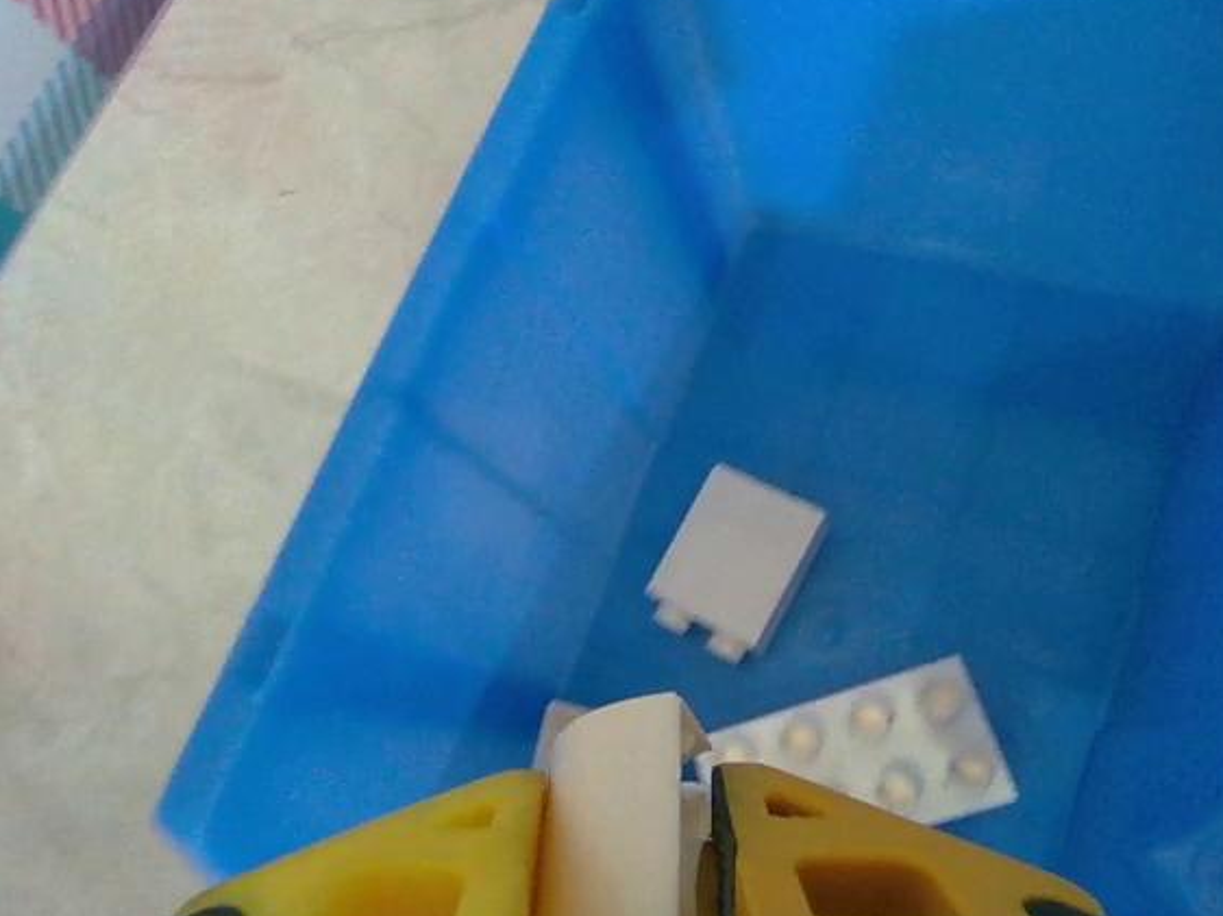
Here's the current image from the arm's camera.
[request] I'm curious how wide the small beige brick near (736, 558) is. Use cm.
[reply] 3.3 centimeters.
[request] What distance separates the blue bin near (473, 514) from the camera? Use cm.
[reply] 17.8 centimeters.
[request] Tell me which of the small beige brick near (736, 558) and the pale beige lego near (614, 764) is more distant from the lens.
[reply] The small beige brick.
